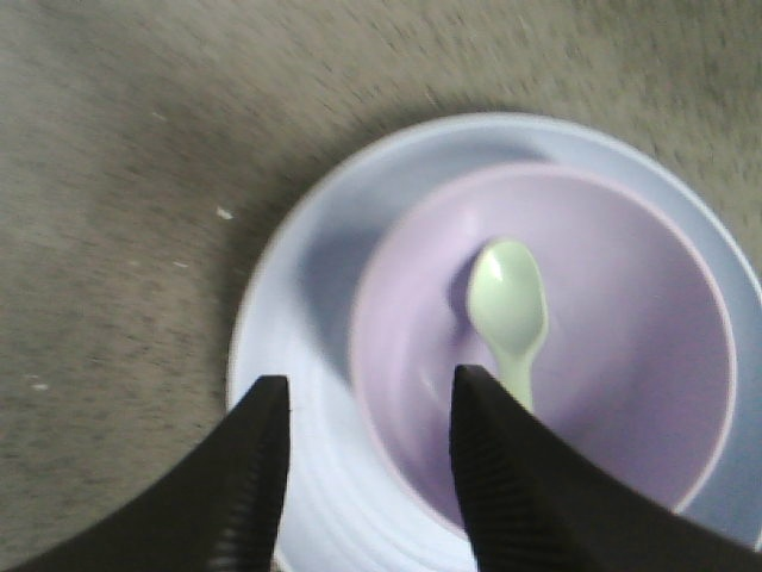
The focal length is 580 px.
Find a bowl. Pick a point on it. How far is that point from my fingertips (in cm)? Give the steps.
Where the fingertips would meet: pixel (368, 407), depth ≈ 12.0 cm
Bowl: pixel (634, 374), depth ≈ 24.3 cm
Ahead = object depth − fingertip depth = 24.3 − 12.0 = 12.3 cm
Right of the fingertips ≈ 11.0 cm
Down from the fingertips ≈ 1.7 cm
Straight-line distance = √(ahead² + right² + down²) = √(12.3² + 11.0² + 1.7²) = 16.6 cm
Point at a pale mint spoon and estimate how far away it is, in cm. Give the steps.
Location: (506, 292)
Edge pixels: (474, 325), (547, 325)
Size in the image = 547 − 474 = 73 px
Real size ≈ 3.0 cm
Distance = focal length × real size ÷ size in the image = 580 × 3.0 ÷ 73 = 23.8 cm
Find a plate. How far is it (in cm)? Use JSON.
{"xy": [350, 518], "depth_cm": 23.5}
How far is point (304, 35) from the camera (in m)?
0.270
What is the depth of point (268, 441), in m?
0.095
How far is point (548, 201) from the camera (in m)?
0.237
